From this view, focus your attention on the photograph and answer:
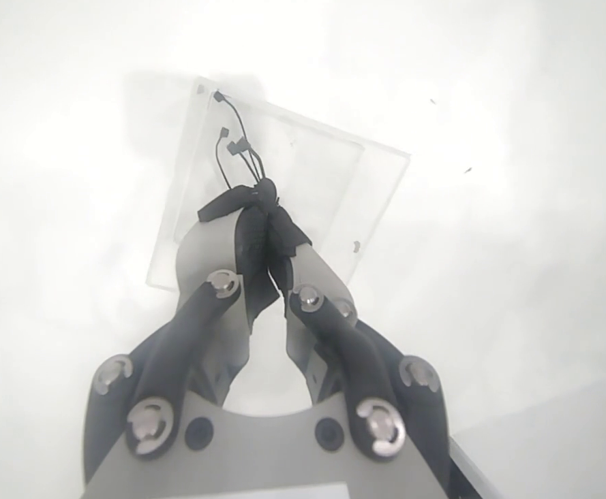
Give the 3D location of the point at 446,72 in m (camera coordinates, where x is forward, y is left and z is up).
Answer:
(0.158, -0.073, 0.093)

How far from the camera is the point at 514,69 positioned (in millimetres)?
165

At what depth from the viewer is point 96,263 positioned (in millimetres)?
165

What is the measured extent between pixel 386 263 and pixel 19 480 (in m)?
0.320

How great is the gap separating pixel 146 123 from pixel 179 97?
0.021 metres

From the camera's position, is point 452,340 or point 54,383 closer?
point 54,383

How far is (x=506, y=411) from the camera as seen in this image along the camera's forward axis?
0.965 feet

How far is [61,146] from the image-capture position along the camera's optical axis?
0.135 m

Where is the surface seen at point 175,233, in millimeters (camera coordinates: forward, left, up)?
(166, 74, 10)

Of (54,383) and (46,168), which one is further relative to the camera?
(54,383)

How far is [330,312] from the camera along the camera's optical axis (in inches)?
3.53

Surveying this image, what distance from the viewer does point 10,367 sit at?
0.606 feet

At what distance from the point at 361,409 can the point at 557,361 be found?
0.285m

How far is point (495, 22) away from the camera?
0.499ft

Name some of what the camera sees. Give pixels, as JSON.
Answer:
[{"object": "clear tray", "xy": [374, 181]}, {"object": "zip ties", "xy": [232, 146]}]

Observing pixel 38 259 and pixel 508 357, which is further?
pixel 508 357

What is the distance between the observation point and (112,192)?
150 mm
